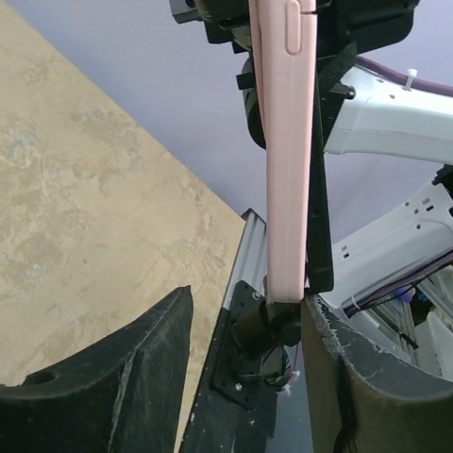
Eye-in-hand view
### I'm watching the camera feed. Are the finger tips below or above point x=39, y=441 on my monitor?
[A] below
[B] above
B

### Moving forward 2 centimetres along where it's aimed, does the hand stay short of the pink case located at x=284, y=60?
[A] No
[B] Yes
B

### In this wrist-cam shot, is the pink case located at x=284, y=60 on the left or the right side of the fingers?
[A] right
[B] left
A

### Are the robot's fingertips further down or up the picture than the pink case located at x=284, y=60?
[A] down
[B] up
A

